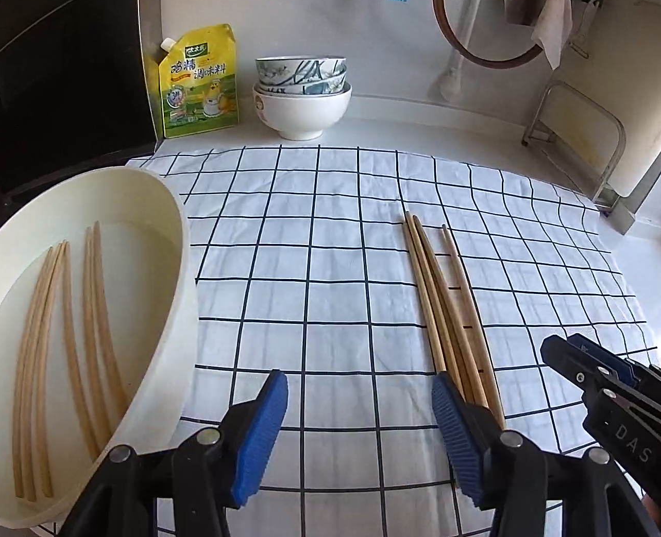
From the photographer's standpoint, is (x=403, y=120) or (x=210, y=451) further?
(x=403, y=120)

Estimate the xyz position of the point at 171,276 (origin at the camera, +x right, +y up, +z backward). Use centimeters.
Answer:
(-12.1, -0.4, -21.9)

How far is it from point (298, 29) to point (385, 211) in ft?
1.081

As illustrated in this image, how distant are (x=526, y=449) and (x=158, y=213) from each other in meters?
0.276

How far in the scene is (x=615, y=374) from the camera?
10.2 centimetres

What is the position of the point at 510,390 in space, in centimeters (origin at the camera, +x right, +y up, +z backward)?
(13.3, -8.9, -19.4)

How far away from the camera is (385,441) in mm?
171

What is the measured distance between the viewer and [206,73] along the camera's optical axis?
392 millimetres

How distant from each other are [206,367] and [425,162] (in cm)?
32.4

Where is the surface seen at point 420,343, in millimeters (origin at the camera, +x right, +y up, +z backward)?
(65, -54, -219)

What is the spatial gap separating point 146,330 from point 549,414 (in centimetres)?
30.2

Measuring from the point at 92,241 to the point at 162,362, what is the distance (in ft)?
0.677

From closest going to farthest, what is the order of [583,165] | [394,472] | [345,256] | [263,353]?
1. [394,472]
2. [263,353]
3. [345,256]
4. [583,165]

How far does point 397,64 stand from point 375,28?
0.074 metres

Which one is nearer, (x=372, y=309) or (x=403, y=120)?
(x=372, y=309)

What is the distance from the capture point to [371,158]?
1.186ft

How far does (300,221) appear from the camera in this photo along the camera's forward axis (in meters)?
0.299

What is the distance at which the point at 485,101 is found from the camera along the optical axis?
46.9 centimetres

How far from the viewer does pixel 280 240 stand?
280 millimetres

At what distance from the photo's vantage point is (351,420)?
18.0cm

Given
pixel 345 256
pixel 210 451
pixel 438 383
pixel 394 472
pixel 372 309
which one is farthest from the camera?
pixel 345 256

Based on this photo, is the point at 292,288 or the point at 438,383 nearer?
the point at 438,383

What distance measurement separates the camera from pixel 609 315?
0.796ft
